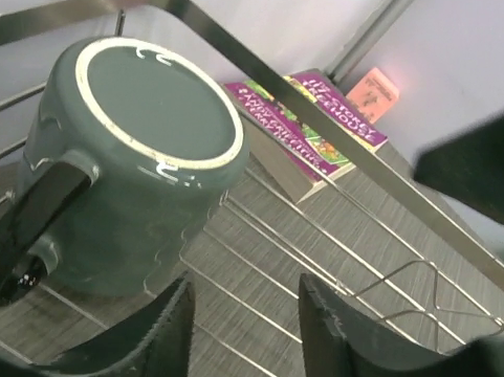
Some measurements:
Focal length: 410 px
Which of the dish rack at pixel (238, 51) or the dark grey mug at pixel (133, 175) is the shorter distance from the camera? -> dark grey mug
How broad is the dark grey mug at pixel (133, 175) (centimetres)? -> 7.7
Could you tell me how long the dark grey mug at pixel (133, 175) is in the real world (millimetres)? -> 114
